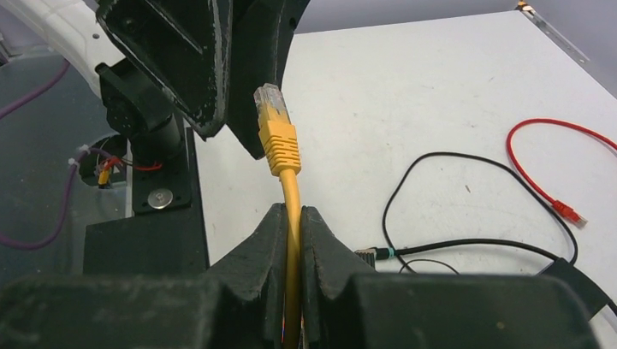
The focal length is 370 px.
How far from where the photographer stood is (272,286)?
0.275 ft

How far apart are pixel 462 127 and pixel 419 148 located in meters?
0.09

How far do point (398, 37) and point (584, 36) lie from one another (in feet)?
1.19

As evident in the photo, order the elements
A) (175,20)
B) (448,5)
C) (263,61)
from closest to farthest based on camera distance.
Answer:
(175,20), (263,61), (448,5)

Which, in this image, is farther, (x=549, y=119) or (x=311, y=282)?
(x=549, y=119)

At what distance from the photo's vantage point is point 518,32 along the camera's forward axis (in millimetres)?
741

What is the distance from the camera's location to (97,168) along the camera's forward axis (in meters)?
0.47

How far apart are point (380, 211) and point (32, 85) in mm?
569

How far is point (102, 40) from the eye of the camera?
387mm

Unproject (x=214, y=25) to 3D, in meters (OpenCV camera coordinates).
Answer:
(-0.040, -0.063, 0.154)

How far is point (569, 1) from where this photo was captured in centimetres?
73.3

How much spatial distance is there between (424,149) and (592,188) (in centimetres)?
23.3

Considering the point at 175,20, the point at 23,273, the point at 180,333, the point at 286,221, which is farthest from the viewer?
the point at 23,273

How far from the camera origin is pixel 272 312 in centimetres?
7.7

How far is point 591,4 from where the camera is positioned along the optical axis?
693mm

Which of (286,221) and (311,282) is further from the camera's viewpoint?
(286,221)

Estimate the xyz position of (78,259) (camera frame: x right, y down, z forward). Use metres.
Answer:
(-0.258, 0.095, 0.408)

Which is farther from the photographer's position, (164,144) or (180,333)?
(164,144)

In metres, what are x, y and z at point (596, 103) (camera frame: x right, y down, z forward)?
(0.486, -0.121, 0.627)

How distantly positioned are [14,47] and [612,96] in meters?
1.02

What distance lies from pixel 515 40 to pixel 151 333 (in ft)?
2.81

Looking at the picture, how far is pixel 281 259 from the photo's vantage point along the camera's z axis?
10.4cm

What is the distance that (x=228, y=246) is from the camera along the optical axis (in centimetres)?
43.1
